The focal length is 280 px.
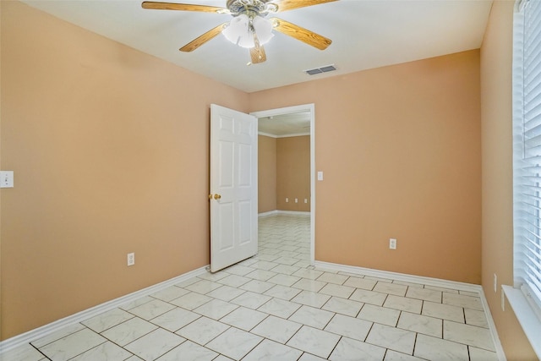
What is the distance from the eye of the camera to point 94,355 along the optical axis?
182 centimetres

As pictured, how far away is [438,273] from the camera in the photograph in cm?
291

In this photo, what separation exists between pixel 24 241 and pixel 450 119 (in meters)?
3.82

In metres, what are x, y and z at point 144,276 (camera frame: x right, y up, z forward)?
(-1.26, -0.95, 2.77)

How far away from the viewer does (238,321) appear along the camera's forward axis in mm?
2238

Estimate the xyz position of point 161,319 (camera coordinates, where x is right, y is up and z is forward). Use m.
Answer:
(-0.89, -1.14, 2.29)

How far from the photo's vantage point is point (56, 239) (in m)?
2.14

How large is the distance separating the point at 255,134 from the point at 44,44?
2.51 meters

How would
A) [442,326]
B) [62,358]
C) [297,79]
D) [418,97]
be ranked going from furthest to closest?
[297,79]
[418,97]
[442,326]
[62,358]

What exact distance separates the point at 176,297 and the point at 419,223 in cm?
263

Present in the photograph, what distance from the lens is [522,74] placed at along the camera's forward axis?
1378 mm

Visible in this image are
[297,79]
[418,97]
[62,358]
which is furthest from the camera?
[297,79]

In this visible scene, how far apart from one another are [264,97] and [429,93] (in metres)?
2.12

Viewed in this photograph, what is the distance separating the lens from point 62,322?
216 cm

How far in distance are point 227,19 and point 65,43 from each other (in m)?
1.29

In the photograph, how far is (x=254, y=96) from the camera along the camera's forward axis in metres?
4.15

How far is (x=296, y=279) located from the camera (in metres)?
3.17

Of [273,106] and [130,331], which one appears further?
[273,106]

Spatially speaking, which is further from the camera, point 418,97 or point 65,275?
point 418,97

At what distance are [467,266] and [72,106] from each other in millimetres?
3888

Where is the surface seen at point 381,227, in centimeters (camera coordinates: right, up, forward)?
(128, -54, 319)

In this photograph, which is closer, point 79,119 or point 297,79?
point 79,119

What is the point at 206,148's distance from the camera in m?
3.46
